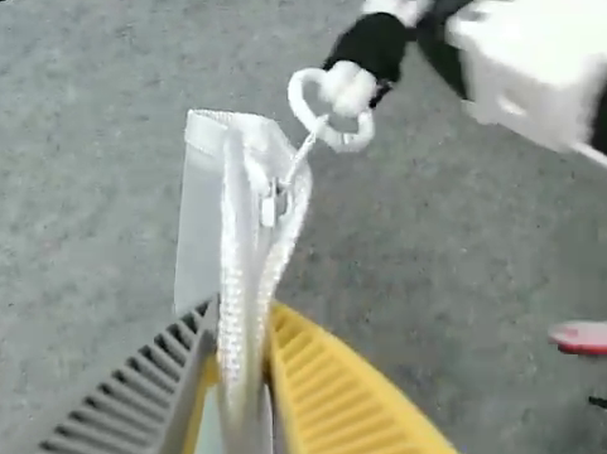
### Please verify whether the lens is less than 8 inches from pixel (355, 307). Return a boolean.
false

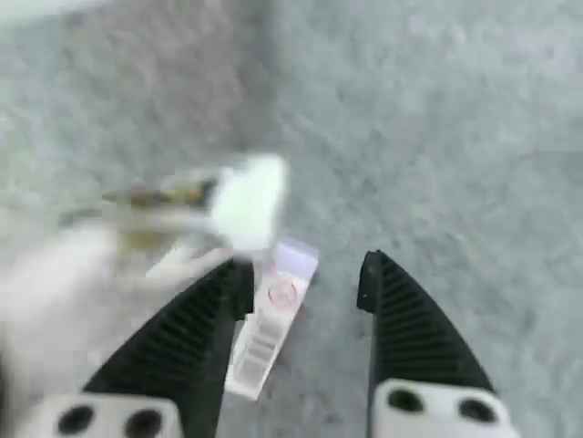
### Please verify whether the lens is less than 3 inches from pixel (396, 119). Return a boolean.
false

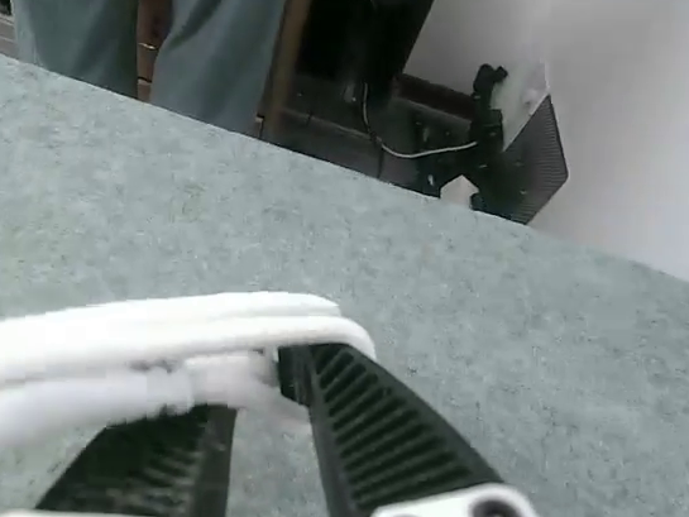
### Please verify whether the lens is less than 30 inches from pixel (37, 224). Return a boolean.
true

